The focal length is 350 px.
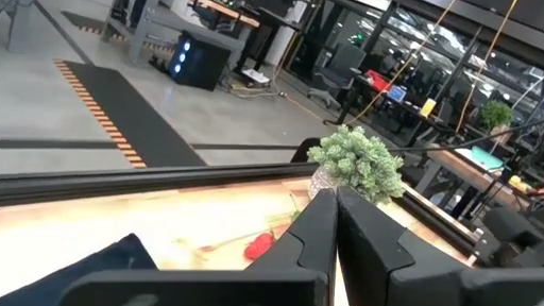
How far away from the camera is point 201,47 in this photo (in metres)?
3.213

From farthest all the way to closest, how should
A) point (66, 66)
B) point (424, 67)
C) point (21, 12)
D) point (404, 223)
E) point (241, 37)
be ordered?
1. point (424, 67)
2. point (241, 37)
3. point (66, 66)
4. point (21, 12)
5. point (404, 223)

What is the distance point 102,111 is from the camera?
2.217 meters

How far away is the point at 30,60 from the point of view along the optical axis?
7.847 feet

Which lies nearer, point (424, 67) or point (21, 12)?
point (21, 12)

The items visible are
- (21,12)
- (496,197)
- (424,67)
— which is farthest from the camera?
(424,67)

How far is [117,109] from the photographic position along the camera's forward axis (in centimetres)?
231.4

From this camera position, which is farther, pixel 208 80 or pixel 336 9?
pixel 336 9

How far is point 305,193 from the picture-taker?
0.584 metres

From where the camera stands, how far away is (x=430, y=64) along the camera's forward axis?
4.247 metres

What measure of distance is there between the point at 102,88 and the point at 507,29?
4.383m

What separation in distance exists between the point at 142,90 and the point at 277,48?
258.6 cm

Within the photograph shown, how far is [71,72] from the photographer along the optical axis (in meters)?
2.500

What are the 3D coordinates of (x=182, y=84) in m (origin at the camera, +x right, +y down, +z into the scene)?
(-0.844, -0.654, 3.333)

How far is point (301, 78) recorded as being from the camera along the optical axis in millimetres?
5088

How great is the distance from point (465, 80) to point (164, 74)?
3534 mm

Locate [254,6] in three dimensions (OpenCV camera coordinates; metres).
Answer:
(-0.187, -1.604, 3.751)

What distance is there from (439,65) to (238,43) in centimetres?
256.4

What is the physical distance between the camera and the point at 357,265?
0.078 metres

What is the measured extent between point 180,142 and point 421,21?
11.976ft

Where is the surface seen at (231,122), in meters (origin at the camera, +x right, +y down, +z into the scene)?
(-0.351, -0.268, 3.061)

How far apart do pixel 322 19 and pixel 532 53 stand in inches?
107.83

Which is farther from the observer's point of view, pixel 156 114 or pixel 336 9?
pixel 336 9
